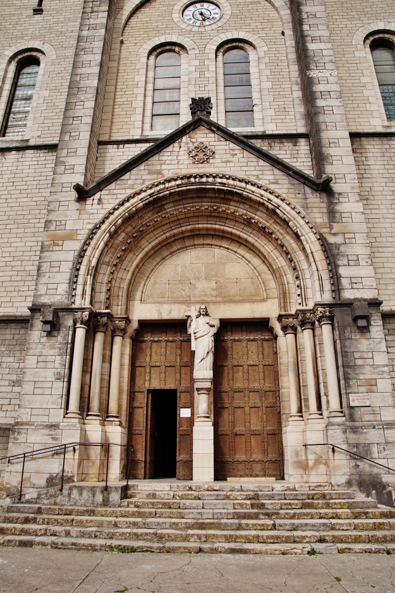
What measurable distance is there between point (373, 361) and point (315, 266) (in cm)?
229

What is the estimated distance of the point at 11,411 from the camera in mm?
9664

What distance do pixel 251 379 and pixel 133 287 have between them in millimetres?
3551

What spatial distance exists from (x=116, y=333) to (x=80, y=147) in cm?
475

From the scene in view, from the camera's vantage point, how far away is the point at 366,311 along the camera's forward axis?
885 centimetres

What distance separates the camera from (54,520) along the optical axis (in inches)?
255

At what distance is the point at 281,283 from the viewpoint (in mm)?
10227

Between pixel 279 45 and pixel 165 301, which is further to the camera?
pixel 279 45

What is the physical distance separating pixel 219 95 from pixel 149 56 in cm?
280

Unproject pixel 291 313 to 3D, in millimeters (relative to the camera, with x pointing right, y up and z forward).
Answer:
(2099, -373, 9844)

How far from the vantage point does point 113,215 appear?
1017cm

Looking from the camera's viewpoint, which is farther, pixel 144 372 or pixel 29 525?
pixel 144 372

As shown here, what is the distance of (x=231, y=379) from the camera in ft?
33.4

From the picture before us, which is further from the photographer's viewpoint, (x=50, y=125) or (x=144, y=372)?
(x=50, y=125)

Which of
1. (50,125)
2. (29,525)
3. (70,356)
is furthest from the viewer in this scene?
(50,125)

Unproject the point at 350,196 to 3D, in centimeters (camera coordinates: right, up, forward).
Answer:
(348, 228, 1009)

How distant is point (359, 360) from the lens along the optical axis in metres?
8.67

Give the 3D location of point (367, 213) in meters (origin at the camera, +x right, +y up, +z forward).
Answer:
(4.24, 2.07, 11.07)

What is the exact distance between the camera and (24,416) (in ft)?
28.2

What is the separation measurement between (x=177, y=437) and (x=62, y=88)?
1077 cm

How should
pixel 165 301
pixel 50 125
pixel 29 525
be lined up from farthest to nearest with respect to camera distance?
pixel 50 125
pixel 165 301
pixel 29 525

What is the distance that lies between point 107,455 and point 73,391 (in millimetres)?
1698

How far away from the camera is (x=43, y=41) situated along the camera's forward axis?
47.0ft
